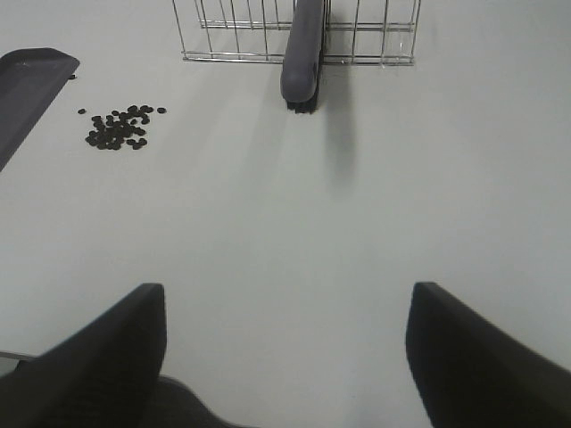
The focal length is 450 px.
**Question:** Find the distance between the spot at 177,269 and the camera. In inches, please. Round it. Just the number.
**Answer:** 16

**Question:** Looking at this photo, what's the depth of the spot at 79,336? In inches, please. Round it. Just the number.
**Answer:** 3

**Question:** Of the spot at 493,309 and the spot at 257,131, is the latter farther from the camera? Answer yes or no.
**Answer:** yes

**Question:** Estimate how far from the lens the spot at 190,260 is. In inches, please. Round it. Just the number.
**Answer:** 16

**Question:** At what distance from the camera does the spot at 266,132 appear? In inches, please. Round it. Just the number.
**Answer:** 20

